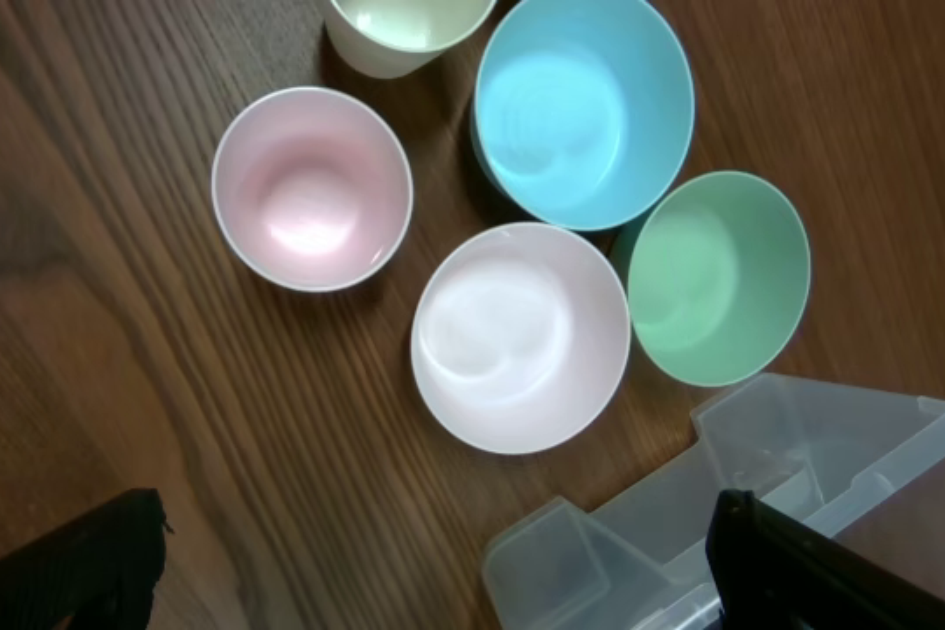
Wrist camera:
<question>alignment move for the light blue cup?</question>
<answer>right: 0.083 m; up: 0.039 m</answer>
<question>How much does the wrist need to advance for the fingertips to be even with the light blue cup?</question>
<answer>approximately 0.274 m</answer>
